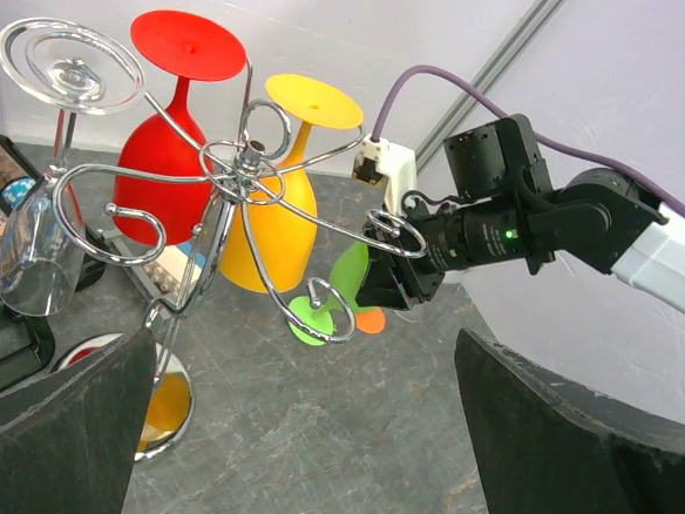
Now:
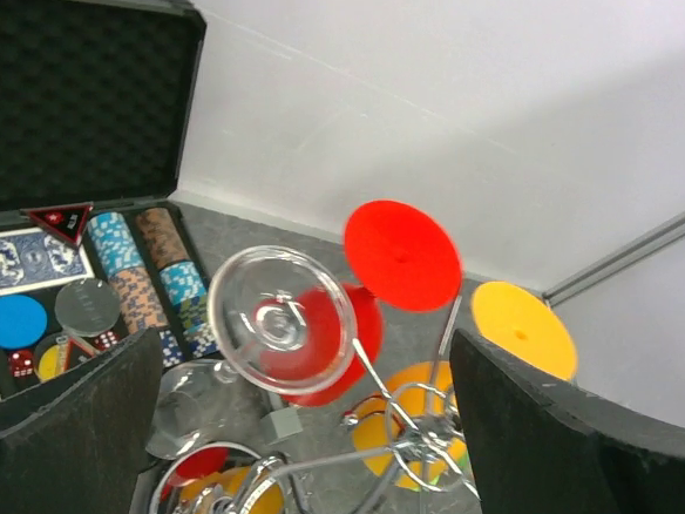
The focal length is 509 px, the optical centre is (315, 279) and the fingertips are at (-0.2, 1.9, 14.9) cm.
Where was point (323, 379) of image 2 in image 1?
[124, 109]
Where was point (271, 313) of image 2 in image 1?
[68, 73]
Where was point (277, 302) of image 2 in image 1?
[70, 65]
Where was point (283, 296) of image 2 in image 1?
[75, 62]
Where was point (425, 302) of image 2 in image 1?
[219, 74]
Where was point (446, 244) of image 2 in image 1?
[228, 36]
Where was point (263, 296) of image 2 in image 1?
[56, 62]
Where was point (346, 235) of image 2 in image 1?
[134, 36]
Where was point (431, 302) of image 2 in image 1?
[225, 74]
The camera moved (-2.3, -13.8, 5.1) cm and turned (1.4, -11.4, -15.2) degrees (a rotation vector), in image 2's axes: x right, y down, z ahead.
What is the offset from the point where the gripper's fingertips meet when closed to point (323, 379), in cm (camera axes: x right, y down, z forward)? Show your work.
Match in image 1: (124, 109)
Lens distortion: small
Corrected for the turn = (124, 109) rotated by (-1.4, 11.4, 15.2) degrees = (279, 101)
Disparity in y = 101 - 379 = -278 px
Pixels from centre = 101 - 279 = -178 px
Depth = (focal length · move down - pixels from centre · move ahead) / disparity = (509 · (-13.8) - (-178) · 5.1) / (-278) = (-7024.2 - (-907.8)) / (-278) = -6116.4 / (-278) = 22.0 cm
Right of the camera = (x - centre x) · depth / focal length = (323 - 315) · 22.0 / 509 = 0.3 cm
Down from the camera = (y - centre y) · depth / focal length = (379 - 279) · 22.0 / 509 = 4.3 cm
From the fingertips = (right, down, depth) - fingertips = (0.3, 4.3, 22.0) - (-0.2, 1.9, 14.9) = (0.5, 2.4, 7.1) cm
Between the fingers? no
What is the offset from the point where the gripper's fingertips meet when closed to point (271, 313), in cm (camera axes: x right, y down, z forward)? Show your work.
Match in image 1: (68, 73)
Lens distortion: small
Corrected for the turn = (68, 73) rotated by (-1.4, 11.4, 15.2) degrees = (239, 59)
Disparity in y = 59 - 313 = -254 px
Pixels from centre = 59 - 279 = -220 px
Depth = (focal length · move down - pixels from centre · move ahead) / disparity = (509 · (-13.8) - (-220) · 5.1) / (-254) = (-7024.2 - (-1122)) / (-254) = -5902.2 / (-254) = 23.2 cm
Right of the camera = (x - centre x) · depth / focal length = (271 - 315) · 23.2 / 509 = -2.0 cm
Down from the camera = (y - centre y) · depth / focal length = (313 - 279) · 23.2 / 509 = 1.5 cm
From the fingertips = (right, down, depth) - fingertips = (-2.0, 1.5, 23.2) - (-0.2, 1.9, 14.9) = (-1.8, -0.4, 8.3) cm
Between the fingers? no
